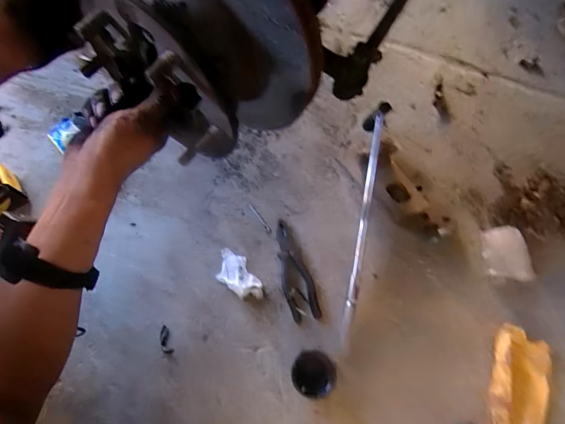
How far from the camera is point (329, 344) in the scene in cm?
56.3

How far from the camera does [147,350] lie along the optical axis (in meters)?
0.540

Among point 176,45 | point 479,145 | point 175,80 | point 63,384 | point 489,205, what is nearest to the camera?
point 176,45

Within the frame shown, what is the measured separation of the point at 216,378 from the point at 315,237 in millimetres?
311

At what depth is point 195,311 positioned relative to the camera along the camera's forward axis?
1.878 ft

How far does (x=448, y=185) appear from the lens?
71.0 centimetres

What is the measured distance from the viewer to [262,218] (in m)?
0.648

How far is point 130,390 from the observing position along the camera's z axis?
520 mm

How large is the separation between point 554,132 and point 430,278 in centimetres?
47.0

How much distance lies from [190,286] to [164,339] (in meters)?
0.099

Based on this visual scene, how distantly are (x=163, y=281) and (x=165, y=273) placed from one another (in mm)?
16

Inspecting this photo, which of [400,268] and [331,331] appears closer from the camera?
[331,331]

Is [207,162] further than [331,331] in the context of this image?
Yes

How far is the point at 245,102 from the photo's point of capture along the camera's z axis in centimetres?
41.3

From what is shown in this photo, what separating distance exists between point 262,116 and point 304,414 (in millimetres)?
470

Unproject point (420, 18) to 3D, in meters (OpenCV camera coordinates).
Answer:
(0.362, -0.515, 0.891)

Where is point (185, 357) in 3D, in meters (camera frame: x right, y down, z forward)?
(-0.169, 0.250, 0.543)

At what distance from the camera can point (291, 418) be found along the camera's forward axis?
0.526 meters

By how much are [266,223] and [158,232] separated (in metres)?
0.215

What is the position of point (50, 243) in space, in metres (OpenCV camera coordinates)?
(-0.215, 0.029, 0.282)

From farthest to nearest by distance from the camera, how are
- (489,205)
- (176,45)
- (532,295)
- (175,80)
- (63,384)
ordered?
(489,205)
(532,295)
(63,384)
(175,80)
(176,45)

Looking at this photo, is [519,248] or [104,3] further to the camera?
[519,248]

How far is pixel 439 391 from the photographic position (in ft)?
1.817
